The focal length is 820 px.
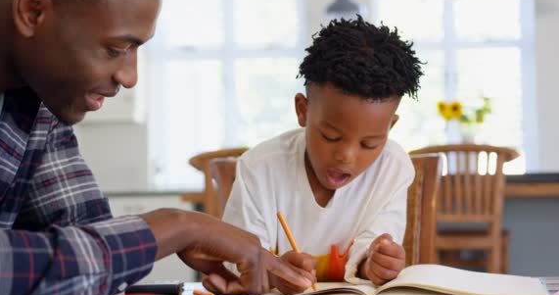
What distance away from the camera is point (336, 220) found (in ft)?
5.05

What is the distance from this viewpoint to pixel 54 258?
689mm

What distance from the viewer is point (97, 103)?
3.16ft

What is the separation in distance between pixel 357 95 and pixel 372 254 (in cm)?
31

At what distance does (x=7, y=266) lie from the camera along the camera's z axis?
67 cm

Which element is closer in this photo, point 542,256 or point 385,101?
point 385,101

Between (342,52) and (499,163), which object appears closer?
(342,52)

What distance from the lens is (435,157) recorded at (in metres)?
1.64

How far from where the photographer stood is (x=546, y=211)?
3.44 meters

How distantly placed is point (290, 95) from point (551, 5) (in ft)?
6.51

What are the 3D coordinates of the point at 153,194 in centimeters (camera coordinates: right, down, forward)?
(-73, 27, 470)

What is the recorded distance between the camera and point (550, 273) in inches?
135

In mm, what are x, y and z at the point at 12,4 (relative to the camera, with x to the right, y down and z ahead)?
(-293, -157, 896)

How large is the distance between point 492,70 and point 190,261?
5.30m

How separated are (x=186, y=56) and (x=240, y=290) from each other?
5240 millimetres

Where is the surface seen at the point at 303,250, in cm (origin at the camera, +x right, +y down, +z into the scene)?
(5, 19, 152)

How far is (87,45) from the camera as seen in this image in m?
0.89

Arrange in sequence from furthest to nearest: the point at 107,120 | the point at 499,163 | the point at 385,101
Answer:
the point at 107,120, the point at 499,163, the point at 385,101

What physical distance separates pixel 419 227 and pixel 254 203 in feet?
1.16

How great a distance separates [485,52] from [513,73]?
26cm

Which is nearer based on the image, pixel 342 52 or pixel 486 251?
pixel 342 52

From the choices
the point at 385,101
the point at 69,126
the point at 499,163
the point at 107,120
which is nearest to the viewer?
the point at 69,126

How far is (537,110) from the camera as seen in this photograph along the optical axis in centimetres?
585
